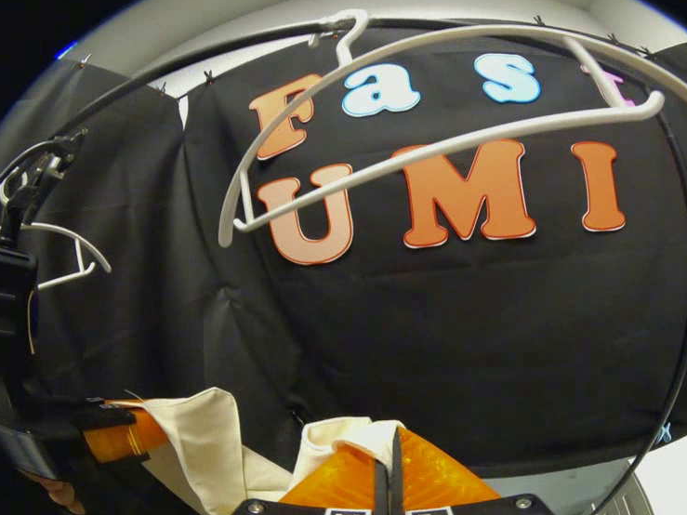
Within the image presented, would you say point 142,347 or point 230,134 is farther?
point 230,134

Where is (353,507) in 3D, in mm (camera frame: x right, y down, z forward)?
(-1, 91, 64)

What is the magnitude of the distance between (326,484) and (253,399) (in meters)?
1.114

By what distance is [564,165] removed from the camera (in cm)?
65.8

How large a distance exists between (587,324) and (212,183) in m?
1.522

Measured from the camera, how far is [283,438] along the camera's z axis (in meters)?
0.997

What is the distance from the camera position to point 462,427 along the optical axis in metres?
0.848

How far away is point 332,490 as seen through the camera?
0.075m

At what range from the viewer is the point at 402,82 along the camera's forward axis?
819mm

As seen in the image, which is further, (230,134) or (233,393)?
(230,134)

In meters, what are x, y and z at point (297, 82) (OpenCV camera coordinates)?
(-0.202, -0.777, 0.960)

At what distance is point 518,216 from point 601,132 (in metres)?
0.480

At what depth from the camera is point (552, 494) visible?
0.580m

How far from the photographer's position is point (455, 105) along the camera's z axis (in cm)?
76.1

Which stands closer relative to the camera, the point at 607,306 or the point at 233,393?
the point at 607,306

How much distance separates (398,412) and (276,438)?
1.694 feet

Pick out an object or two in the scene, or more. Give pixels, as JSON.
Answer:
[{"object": "garment", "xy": [210, 453]}, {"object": "hanger", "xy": [43, 257]}]

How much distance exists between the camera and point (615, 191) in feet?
1.977
